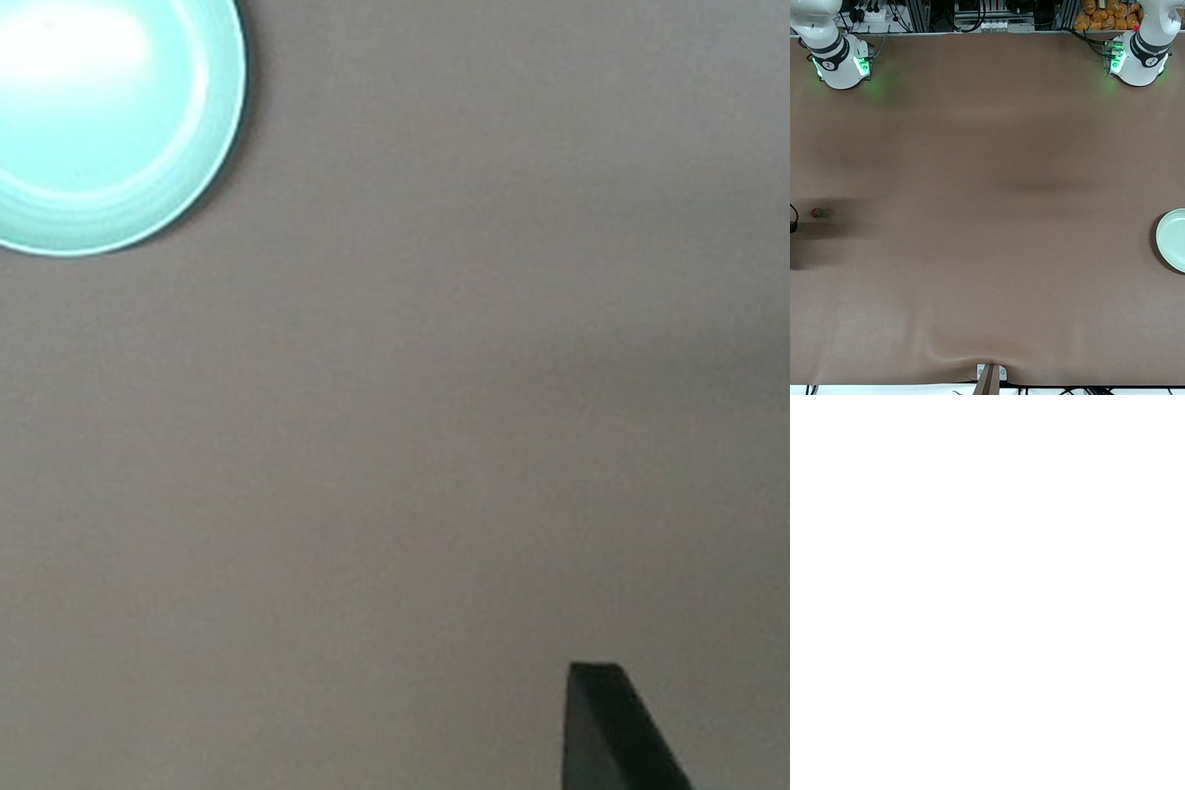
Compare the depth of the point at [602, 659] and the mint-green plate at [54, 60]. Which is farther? the point at [602, 659]
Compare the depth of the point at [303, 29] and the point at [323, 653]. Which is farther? the point at [323, 653]
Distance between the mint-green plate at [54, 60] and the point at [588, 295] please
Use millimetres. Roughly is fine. 318 mm
